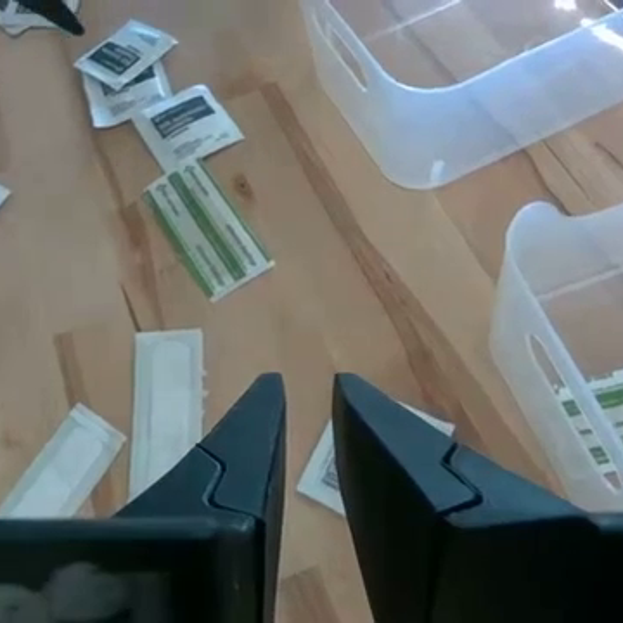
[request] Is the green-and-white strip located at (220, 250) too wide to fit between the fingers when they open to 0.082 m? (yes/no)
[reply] No
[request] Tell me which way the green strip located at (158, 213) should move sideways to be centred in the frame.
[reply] right
